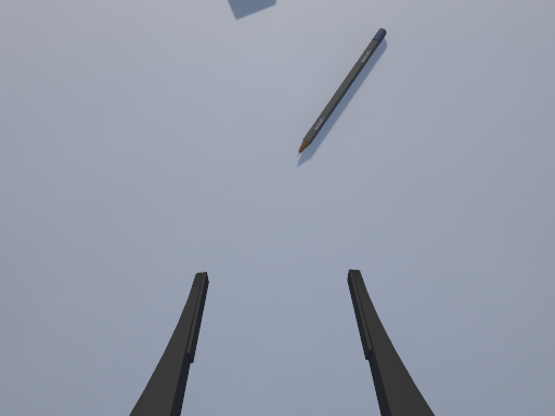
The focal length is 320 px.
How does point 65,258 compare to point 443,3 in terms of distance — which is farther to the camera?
point 443,3

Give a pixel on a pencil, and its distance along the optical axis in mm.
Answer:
(343,89), 270 mm

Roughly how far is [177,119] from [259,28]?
0.365 feet

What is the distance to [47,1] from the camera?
30.5cm

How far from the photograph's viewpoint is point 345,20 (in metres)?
0.288

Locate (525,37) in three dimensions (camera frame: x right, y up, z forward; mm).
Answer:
(213, 147, 278)

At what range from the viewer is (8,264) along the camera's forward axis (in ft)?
0.876

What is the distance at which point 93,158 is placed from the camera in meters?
0.278

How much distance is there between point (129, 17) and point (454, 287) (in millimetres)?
365

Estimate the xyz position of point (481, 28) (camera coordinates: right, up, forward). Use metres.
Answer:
(0.178, 0.156, 0.281)

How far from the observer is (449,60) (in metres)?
0.278

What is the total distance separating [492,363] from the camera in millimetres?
238

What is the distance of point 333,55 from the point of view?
0.283 m

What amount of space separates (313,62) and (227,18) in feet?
0.296

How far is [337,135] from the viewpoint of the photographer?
0.891 ft

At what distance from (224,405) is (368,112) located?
260 millimetres

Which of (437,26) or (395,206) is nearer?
(395,206)
